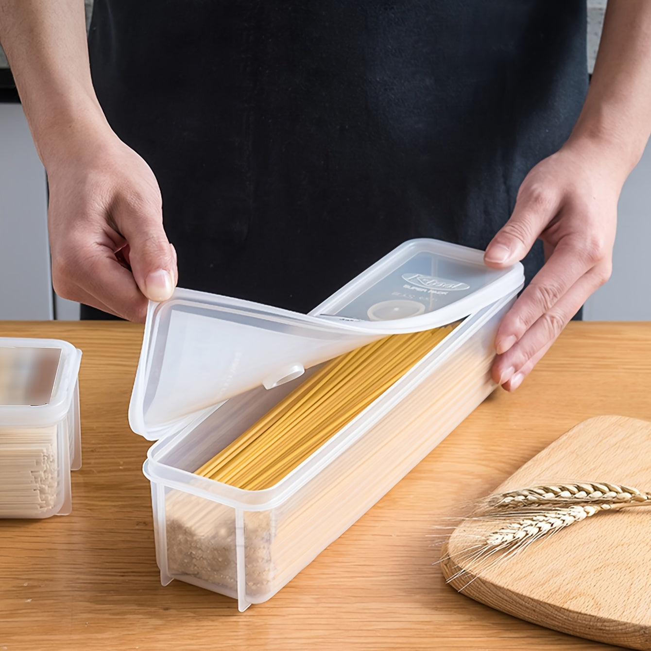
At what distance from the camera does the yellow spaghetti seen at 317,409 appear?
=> About 71.2 cm
